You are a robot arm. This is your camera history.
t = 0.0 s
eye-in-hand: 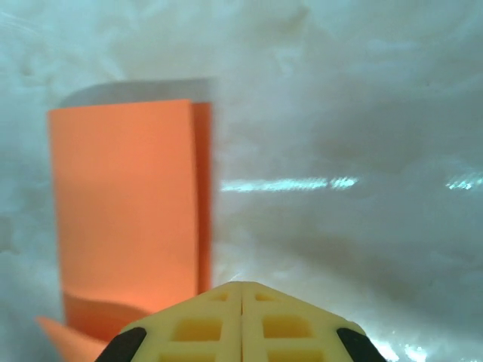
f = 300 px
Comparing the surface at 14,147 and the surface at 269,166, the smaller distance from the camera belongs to the surface at 269,166.
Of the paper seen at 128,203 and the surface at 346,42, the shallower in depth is the surface at 346,42.
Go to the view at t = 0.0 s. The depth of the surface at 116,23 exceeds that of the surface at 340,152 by 0.035 m.
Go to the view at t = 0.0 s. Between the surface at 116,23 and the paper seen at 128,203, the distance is 0.082 m.
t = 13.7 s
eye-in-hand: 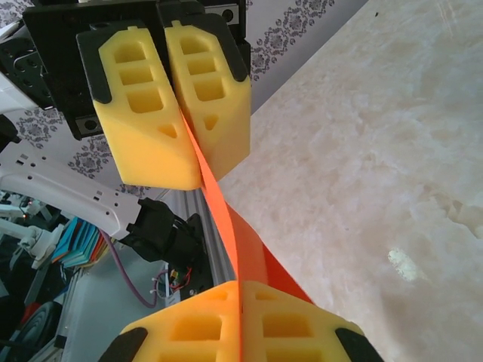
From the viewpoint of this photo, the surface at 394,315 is 0.285 m away.
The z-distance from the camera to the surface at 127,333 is 0.061 m.
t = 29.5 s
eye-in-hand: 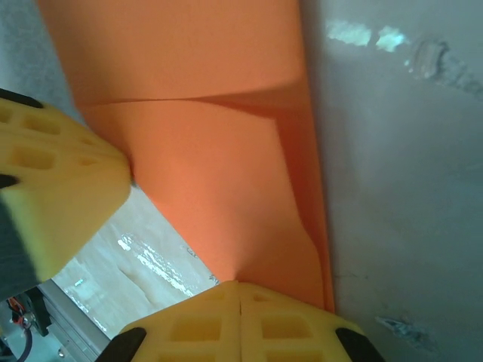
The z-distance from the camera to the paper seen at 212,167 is 0.077 m.
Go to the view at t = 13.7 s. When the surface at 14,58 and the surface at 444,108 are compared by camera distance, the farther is the surface at 444,108.
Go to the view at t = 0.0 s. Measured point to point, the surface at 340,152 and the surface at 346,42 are 0.035 m apart.
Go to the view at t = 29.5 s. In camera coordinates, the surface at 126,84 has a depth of 0.086 m.
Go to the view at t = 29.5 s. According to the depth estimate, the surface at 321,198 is 0.063 m from the camera.
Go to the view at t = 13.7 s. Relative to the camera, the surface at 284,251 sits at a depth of 0.421 m.
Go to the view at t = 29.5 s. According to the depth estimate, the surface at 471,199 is 0.047 m from the camera.
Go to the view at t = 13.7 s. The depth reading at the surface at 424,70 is 0.430 m.
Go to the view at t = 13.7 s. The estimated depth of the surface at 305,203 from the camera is 0.444 m.
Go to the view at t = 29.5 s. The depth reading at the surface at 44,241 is 0.074 m.
